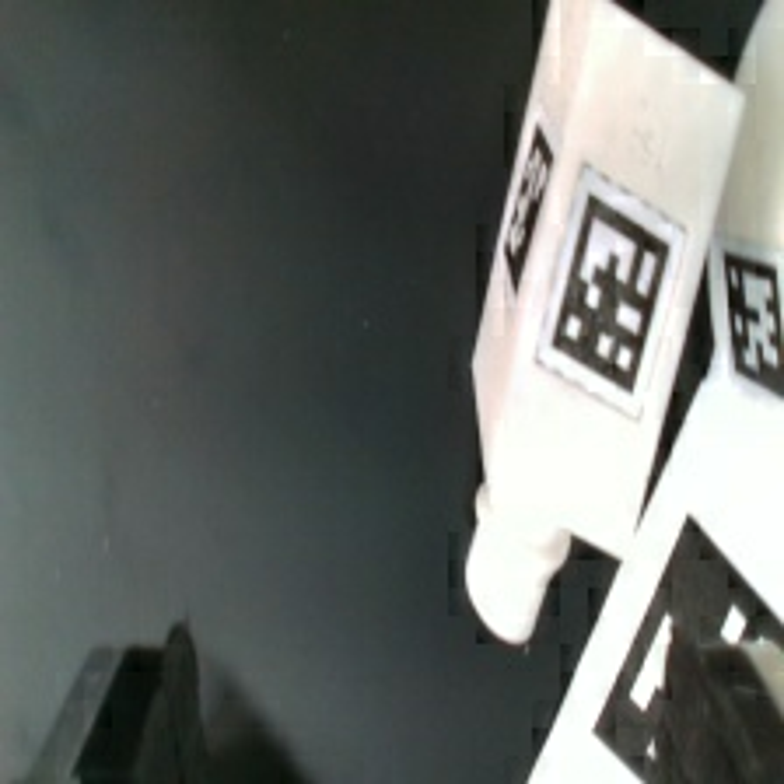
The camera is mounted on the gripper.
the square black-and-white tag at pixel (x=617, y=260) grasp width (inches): 1
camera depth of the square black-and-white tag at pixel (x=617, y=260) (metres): 0.12
